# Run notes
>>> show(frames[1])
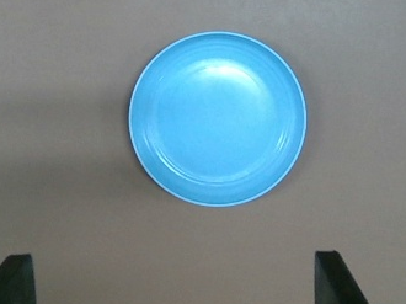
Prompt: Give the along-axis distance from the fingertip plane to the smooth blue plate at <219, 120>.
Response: 38.4 cm.

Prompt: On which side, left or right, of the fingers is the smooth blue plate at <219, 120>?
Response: Right.

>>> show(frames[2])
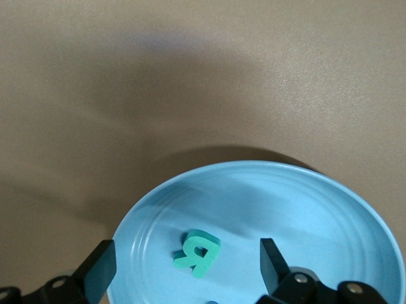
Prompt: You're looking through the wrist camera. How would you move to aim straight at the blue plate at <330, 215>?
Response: Right: 9.5 cm, up: 1.8 cm.

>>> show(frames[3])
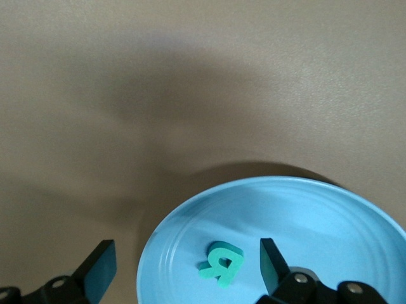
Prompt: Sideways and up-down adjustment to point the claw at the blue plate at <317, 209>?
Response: Right: 8.9 cm, up: 2.0 cm.

